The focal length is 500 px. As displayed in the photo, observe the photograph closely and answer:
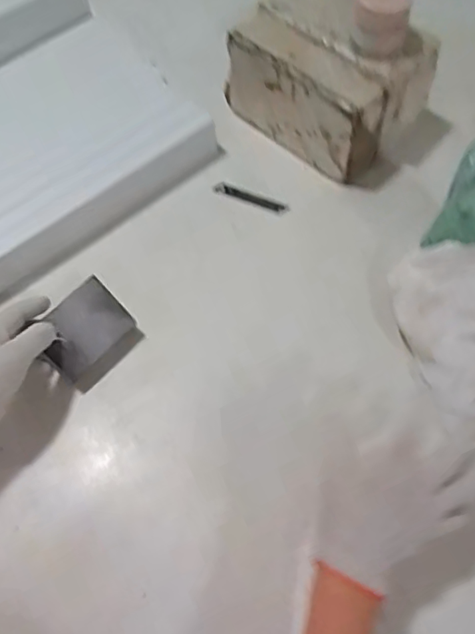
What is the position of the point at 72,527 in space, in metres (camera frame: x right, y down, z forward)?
(-0.165, 0.213, 0.465)

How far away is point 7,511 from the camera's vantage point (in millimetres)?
479

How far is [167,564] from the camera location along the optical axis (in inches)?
17.26

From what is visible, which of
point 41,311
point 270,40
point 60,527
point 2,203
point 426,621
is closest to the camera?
point 426,621

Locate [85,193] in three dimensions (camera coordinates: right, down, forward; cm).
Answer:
(-18.2, -13.1, 64.7)

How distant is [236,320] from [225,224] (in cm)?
13.6

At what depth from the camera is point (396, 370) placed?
54.8 cm

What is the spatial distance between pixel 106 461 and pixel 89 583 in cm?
12.3

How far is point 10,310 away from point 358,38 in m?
0.50

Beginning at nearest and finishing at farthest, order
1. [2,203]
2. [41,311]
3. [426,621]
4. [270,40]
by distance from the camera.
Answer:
[426,621]
[41,311]
[2,203]
[270,40]

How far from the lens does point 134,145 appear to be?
2.293ft

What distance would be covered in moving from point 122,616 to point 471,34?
1080 millimetres

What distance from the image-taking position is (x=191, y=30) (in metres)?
0.92

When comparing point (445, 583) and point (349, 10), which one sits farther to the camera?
point (349, 10)

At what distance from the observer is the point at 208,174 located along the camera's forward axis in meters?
0.72

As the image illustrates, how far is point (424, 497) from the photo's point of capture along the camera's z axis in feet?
1.21

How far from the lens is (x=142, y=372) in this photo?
22.38 inches

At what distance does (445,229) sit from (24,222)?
47.2cm

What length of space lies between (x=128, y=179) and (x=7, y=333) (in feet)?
0.84

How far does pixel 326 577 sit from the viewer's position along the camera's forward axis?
1.126 ft

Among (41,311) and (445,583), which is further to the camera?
(41,311)

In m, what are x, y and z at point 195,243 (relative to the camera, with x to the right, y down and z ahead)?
(-0.053, -0.076, 0.656)
